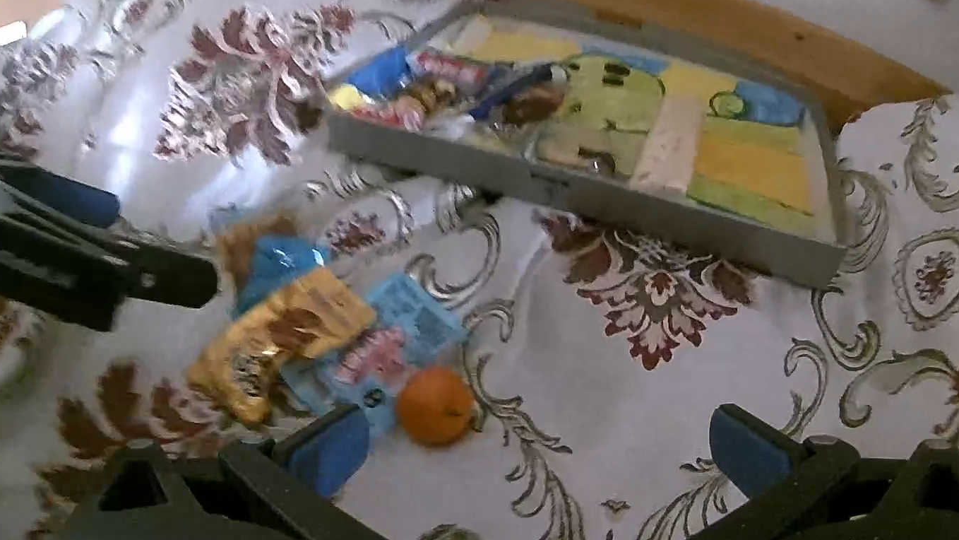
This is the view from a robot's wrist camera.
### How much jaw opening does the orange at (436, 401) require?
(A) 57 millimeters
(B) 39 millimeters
B

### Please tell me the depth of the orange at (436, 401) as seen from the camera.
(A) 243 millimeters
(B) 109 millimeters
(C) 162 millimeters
A

